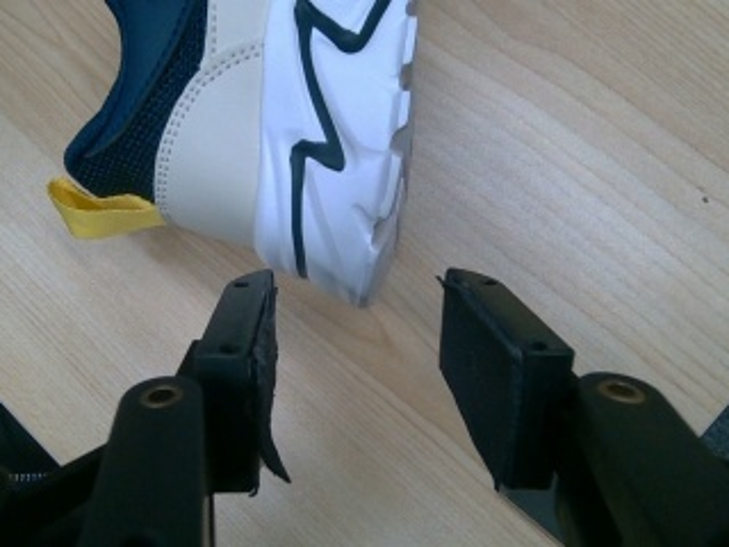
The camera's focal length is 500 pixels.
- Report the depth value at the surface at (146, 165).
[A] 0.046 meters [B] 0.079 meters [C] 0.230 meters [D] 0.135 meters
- [D]
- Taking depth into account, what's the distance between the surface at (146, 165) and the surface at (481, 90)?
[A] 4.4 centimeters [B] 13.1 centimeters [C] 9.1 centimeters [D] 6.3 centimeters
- [B]
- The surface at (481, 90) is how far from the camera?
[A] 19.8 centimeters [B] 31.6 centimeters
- [A]
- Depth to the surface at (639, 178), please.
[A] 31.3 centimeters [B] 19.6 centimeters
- [B]
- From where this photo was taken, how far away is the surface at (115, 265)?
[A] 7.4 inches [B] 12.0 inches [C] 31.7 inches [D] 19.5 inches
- [A]
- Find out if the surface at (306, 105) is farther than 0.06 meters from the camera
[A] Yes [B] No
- [A]
